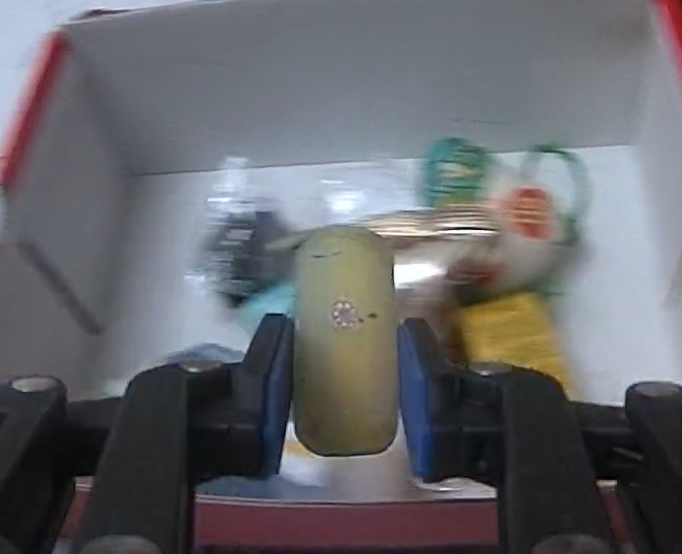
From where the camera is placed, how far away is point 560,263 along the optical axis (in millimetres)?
351

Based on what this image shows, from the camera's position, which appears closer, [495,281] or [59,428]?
[59,428]

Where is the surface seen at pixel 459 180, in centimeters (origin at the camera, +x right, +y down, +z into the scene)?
(5.1, -4.1, 32.5)

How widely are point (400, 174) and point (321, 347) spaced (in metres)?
0.252

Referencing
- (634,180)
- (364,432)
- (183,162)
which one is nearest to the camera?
(364,432)

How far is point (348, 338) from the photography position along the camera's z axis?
5.83 inches

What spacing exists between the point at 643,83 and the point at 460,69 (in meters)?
0.090

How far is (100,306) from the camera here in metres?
0.369

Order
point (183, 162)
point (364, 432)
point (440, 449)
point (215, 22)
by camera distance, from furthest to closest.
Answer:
point (183, 162)
point (215, 22)
point (364, 432)
point (440, 449)

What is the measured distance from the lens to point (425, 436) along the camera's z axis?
0.102 metres

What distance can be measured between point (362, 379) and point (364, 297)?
1.7 cm

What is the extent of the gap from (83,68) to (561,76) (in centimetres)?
23.0

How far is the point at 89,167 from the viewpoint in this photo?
0.362 m

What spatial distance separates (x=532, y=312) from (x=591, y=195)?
94 mm

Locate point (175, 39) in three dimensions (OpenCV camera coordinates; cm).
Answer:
(-7.7, -10.8, 33.6)

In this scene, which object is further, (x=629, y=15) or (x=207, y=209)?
(x=207, y=209)

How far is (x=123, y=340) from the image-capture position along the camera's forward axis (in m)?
0.363

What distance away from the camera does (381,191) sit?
1.217 feet

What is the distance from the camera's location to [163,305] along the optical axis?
0.371m

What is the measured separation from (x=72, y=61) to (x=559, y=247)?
9.45 inches

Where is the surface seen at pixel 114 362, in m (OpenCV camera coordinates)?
(-0.108, 0.043, 0.356)

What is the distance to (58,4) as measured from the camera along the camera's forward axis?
0.524 m

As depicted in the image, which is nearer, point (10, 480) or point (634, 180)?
point (10, 480)
